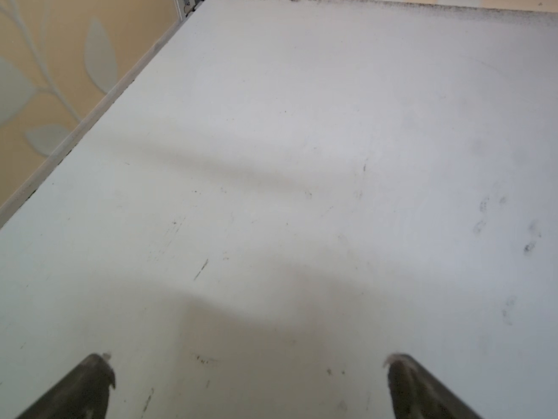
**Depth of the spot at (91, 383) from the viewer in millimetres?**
78 millimetres.

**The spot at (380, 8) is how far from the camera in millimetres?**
331 millimetres.

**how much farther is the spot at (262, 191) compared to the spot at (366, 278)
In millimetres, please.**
31 millimetres.

